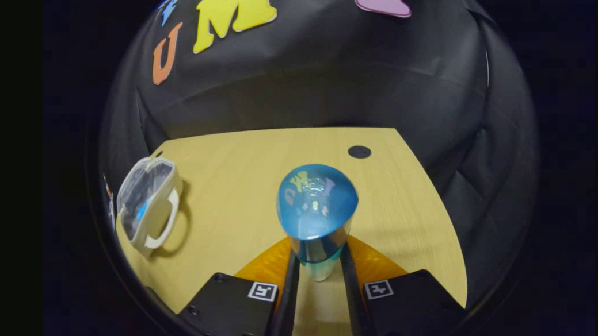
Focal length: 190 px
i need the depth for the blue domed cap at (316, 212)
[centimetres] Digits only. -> 7.3
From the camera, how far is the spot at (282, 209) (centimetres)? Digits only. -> 7.9
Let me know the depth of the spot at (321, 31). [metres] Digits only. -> 0.425
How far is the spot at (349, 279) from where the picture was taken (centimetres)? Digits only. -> 8.0
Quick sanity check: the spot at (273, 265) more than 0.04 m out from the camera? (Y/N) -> Y
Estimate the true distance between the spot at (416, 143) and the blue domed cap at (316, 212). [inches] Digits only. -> 29.5
